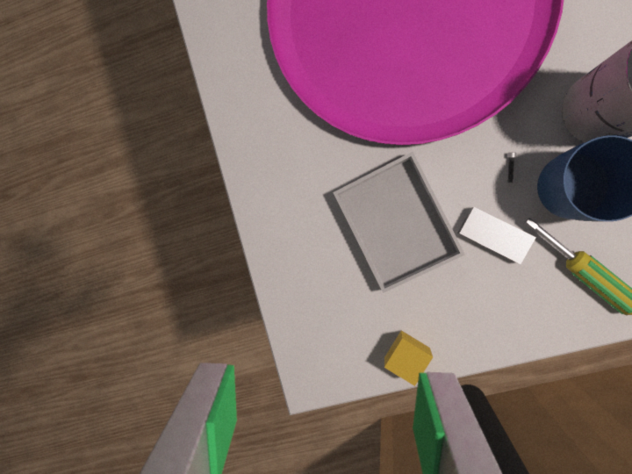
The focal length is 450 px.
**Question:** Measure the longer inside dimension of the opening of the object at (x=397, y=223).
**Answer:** 10.1 centimetres.

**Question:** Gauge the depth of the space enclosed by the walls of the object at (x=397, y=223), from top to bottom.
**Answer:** 1.8 centimetres.

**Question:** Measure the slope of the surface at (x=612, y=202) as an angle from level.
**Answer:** 86 deg.

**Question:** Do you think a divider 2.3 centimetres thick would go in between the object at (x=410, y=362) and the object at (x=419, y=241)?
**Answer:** Yes.

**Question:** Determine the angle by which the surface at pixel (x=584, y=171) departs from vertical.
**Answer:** 90 deg.

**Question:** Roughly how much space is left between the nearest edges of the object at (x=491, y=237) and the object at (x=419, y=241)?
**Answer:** 0.5 centimetres.

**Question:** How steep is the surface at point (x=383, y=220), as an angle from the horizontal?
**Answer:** 0 deg.

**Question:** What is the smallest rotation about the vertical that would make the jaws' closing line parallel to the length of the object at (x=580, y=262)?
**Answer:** 39 deg.

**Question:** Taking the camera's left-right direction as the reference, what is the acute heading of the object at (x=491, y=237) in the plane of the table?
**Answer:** 27 deg.

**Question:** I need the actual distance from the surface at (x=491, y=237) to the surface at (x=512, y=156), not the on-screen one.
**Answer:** 7.7 centimetres.

